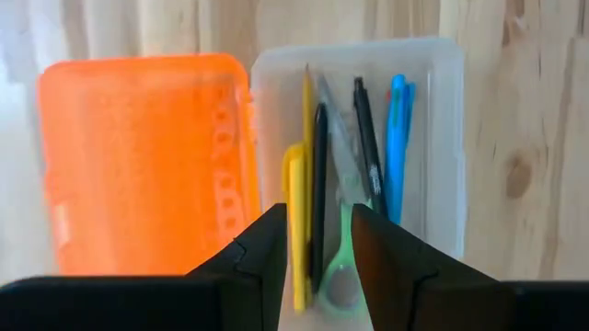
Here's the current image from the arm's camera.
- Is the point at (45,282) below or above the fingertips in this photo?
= below
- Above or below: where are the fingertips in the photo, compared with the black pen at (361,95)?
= below
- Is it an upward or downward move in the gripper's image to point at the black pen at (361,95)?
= up
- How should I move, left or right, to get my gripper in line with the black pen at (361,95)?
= right
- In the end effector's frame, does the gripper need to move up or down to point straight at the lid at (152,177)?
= down
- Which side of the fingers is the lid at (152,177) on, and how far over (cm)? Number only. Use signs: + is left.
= +12.4
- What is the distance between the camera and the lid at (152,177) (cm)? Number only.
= 23.4
